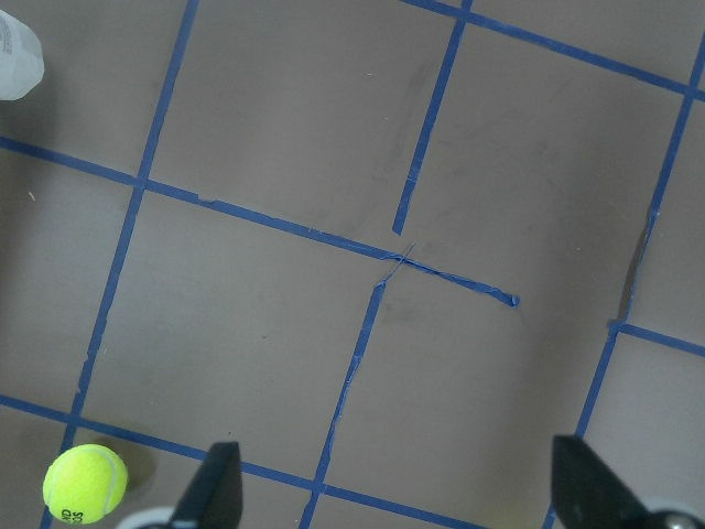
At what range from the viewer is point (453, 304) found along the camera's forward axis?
0.498 meters

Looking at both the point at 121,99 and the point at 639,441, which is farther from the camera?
the point at 639,441

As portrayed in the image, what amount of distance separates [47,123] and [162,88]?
0.111 m

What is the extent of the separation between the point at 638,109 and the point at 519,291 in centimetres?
20.9

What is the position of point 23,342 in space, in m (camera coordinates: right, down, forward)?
(-0.313, 0.072, 0.483)

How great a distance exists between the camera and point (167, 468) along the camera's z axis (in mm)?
497

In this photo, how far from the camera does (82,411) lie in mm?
490

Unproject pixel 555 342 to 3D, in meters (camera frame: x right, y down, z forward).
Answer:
(0.199, 0.075, 0.504)

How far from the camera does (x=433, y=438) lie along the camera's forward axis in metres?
0.506

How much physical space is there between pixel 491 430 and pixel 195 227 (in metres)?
0.350

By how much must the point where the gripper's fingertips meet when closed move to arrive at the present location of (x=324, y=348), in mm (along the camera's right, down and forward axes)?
(-41, 22, 335)

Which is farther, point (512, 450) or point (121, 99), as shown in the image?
point (512, 450)

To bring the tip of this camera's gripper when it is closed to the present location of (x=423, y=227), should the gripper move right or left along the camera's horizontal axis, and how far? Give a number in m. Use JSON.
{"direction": "right", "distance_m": 0.055}

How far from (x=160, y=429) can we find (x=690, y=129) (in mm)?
591

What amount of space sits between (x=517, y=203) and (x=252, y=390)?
31.3 centimetres

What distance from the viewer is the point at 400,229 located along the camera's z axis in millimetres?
490

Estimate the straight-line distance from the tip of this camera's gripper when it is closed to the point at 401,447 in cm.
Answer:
36.8

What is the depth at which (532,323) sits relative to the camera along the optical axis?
19.77 inches

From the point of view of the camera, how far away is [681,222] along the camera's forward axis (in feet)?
1.643

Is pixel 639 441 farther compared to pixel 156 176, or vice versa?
pixel 639 441

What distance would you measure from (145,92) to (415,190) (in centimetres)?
26.7

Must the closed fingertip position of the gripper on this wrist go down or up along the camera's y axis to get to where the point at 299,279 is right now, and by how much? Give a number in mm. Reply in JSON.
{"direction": "up", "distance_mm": 45}

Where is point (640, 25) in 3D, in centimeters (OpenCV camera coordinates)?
(27.4, -23.0, 48.6)

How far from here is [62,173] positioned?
474mm

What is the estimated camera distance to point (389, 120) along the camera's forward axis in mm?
483
